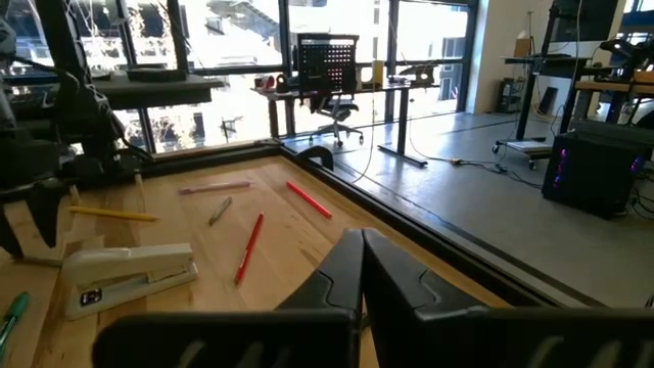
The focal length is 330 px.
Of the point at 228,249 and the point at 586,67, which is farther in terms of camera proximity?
the point at 586,67

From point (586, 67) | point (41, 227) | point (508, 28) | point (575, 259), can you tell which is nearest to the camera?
point (41, 227)

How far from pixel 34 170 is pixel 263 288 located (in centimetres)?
29.3

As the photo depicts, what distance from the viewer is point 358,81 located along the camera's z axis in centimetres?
271.4

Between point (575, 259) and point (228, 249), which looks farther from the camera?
point (575, 259)

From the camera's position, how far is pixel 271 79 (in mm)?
2715

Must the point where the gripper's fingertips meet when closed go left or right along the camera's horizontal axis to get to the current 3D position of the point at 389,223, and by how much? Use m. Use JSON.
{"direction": "right", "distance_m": 0.073}

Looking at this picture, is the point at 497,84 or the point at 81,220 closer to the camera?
the point at 81,220

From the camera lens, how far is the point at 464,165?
10.716 feet

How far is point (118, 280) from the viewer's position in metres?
0.352

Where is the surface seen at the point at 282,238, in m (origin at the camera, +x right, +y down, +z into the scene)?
(-0.070, 0.074, 0.459)

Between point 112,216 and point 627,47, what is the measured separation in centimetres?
318.8

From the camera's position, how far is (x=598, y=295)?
157.2 cm

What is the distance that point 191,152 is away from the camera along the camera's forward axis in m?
0.780

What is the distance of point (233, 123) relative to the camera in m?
3.579

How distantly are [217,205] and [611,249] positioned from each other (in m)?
2.314

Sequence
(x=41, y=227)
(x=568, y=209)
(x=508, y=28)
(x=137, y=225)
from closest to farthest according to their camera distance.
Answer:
(x=41, y=227), (x=137, y=225), (x=568, y=209), (x=508, y=28)

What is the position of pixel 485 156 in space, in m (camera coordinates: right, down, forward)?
(1.610, -0.297, 3.480)

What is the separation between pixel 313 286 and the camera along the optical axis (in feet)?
0.218

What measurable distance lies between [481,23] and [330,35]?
357.4cm

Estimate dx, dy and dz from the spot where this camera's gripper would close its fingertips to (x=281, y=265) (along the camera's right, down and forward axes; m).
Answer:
(-0.073, 0.079, 0.294)

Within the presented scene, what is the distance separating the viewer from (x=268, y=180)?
2.167 feet

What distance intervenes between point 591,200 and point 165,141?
3.707m

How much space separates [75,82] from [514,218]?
2.459 meters

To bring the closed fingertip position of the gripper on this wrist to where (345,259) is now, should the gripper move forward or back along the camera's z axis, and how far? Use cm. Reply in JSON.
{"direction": "back", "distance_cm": 2.9}

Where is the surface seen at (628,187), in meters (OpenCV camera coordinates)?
(1.988, 0.017, 2.203)

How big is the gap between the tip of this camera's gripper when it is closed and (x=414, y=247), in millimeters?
344
